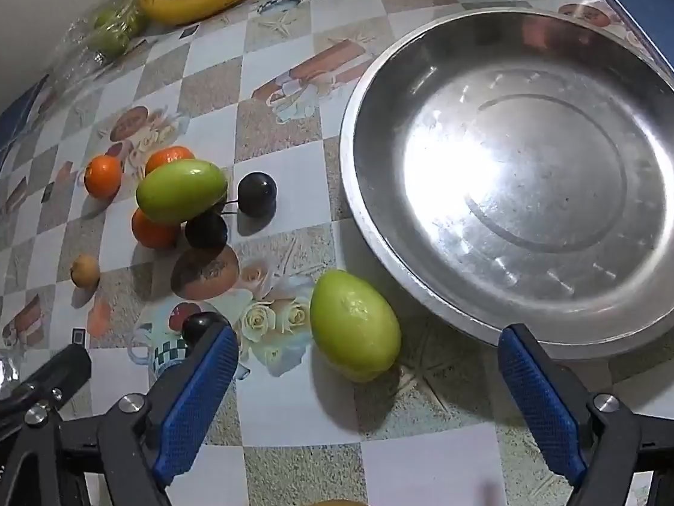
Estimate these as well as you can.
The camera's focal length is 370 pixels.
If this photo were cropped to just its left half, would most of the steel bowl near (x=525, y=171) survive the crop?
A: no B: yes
A

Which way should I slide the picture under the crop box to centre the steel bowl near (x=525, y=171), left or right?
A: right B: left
B

